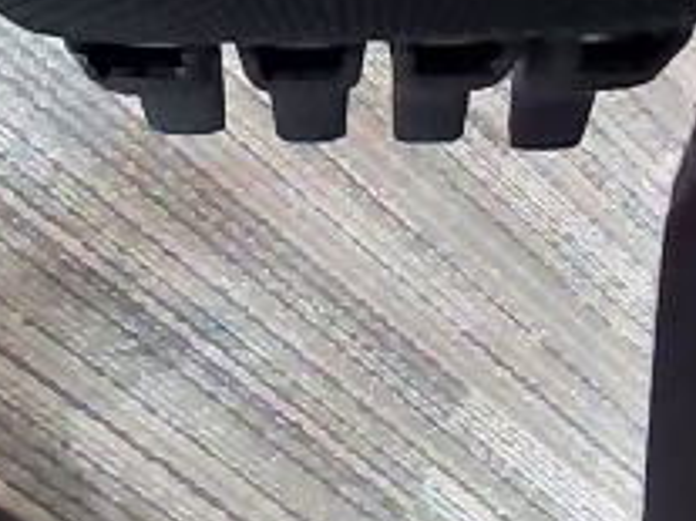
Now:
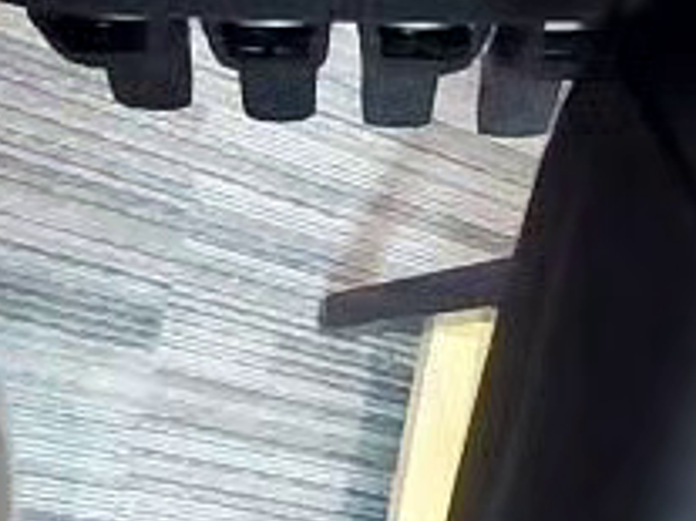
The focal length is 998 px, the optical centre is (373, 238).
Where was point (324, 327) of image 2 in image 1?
out of view
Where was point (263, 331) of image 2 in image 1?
out of view
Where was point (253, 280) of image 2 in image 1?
out of view
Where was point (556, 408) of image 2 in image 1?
on the gripper
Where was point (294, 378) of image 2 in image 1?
out of view
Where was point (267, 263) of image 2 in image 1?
out of view
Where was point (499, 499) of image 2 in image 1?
on the gripper
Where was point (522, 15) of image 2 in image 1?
on the gripper
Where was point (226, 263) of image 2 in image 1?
out of view
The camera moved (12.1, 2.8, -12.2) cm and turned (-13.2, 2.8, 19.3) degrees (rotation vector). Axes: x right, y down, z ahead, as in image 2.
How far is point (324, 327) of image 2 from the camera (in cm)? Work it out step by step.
In image 1: out of view, so can't triangulate
Depth by eye ≈ 59.5 cm
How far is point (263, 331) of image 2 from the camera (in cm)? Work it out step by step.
In image 1: out of view, so can't triangulate
Depth by eye ≈ 58.0 cm
